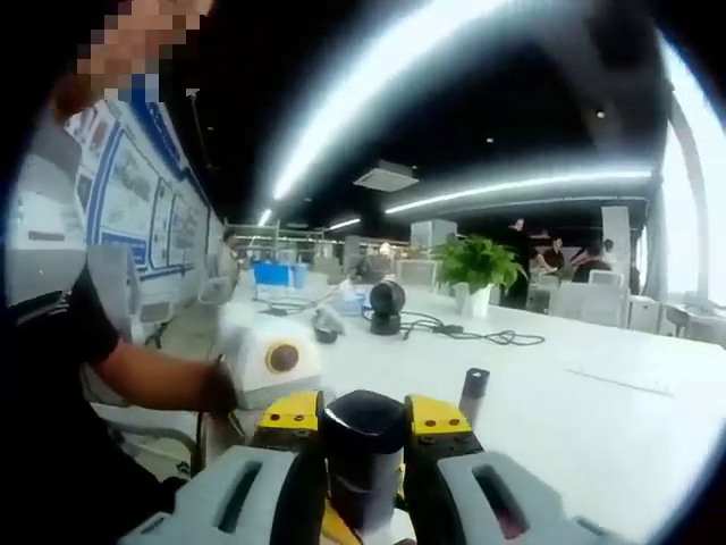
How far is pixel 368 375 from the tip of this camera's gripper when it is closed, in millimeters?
278

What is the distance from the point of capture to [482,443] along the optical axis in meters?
0.201

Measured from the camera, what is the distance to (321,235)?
5.271 meters

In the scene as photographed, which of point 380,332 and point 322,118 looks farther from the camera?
point 322,118

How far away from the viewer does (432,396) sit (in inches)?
12.39

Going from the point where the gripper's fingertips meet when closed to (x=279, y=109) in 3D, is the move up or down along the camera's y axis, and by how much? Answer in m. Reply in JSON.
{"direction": "up", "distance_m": 2.002}

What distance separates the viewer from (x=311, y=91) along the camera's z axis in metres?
1.852

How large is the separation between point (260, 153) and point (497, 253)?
12.065ft

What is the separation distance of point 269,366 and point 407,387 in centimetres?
25.2

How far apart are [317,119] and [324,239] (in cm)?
319.3

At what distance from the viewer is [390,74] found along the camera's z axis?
1.646 metres

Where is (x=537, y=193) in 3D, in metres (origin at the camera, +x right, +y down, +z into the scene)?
(2.983, -1.582, 3.485)

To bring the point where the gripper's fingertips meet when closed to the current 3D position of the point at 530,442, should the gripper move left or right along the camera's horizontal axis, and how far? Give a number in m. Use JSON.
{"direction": "right", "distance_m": 0.167}

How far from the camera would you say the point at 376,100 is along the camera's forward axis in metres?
2.063

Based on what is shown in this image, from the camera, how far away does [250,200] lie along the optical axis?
4781mm

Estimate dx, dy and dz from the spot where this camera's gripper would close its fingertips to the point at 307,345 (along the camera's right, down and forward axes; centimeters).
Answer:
(-6.2, -0.5, 4.7)

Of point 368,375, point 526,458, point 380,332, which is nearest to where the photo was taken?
point 526,458

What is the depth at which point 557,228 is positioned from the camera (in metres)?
4.127

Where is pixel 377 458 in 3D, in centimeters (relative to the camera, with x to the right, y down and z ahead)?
(0.1, 6.8, 7.4)

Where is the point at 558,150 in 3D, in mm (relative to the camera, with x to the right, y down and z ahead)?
(2509, -1764, 2201)

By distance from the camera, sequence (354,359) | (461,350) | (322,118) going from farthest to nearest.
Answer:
(322,118) > (461,350) > (354,359)

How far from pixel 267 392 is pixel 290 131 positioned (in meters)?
3.293

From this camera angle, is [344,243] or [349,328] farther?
[344,243]

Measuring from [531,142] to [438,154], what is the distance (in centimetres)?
140.6

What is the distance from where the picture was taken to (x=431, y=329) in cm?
67.9

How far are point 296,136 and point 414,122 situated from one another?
1.561 meters

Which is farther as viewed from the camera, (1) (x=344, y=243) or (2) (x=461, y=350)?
(1) (x=344, y=243)
